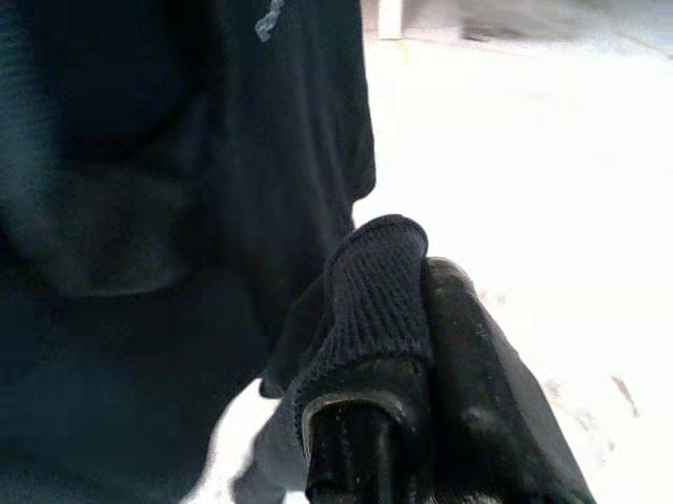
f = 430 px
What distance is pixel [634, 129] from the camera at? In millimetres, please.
I'd estimate 818 millimetres.

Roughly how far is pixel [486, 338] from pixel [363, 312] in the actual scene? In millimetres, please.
approx 18 millimetres

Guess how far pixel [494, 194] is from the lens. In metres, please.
About 0.786 metres.

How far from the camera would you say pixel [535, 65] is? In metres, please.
It's roughly 0.882 metres from the lens.

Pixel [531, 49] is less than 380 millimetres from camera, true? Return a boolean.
false

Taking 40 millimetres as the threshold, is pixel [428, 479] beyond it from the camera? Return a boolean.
true

